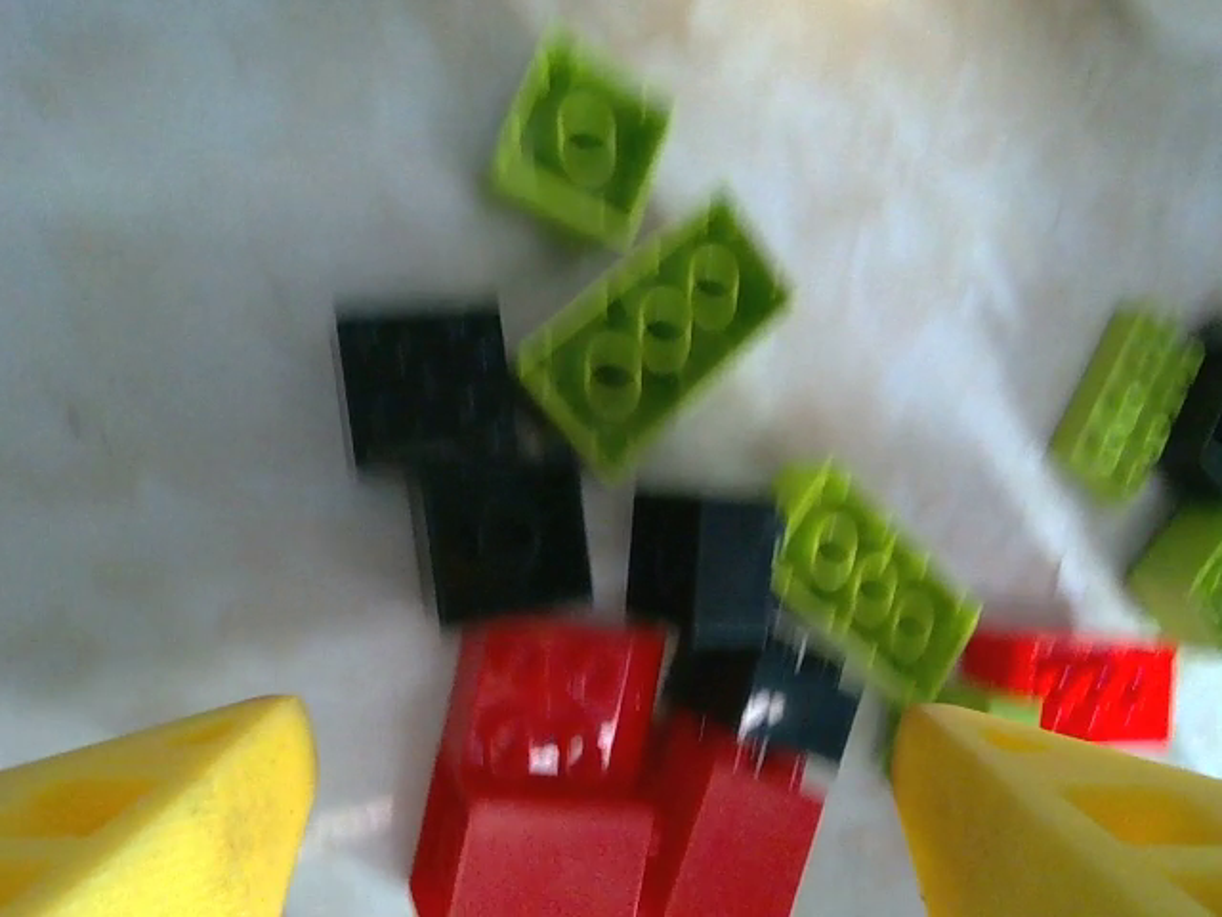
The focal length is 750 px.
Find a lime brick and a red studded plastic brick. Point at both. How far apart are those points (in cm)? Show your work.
Lime brick: pixel (646, 335), depth ≈ 16.2 cm
Red studded plastic brick: pixel (1104, 688), depth ≈ 21.3 cm
Offset in the image plane ≈ 16.3 cm
Depth offset = 21.3 − 16.2 = 5.1 cm
Distance = √(offset in the image plane² + depth offset²) = √(16.3² + 5.1²) = 17.1 cm
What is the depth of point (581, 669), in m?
0.155
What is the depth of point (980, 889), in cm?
7.5
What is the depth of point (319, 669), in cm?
15.4
